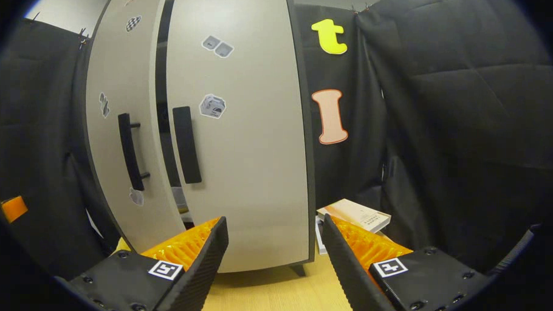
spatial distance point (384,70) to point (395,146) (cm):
46.7
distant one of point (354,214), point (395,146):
point (395,146)
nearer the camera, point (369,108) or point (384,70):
point (384,70)
